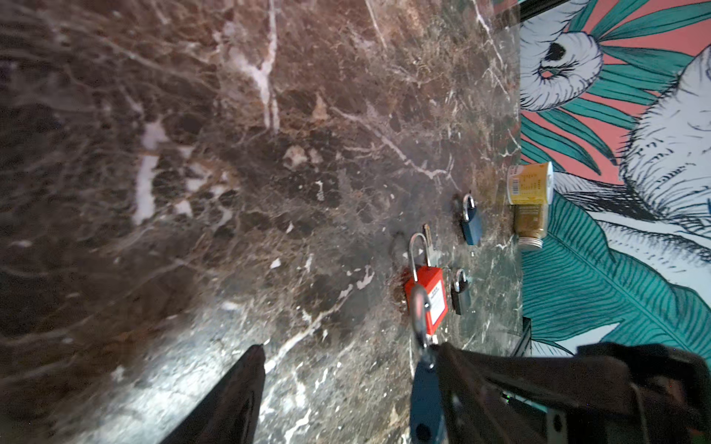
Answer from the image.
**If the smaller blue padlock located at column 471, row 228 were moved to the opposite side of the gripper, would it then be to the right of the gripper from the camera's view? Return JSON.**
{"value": "no"}

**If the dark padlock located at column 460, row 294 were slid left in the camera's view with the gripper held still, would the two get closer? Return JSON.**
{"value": "yes"}

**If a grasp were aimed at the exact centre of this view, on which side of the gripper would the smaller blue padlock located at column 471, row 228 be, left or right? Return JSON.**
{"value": "right"}

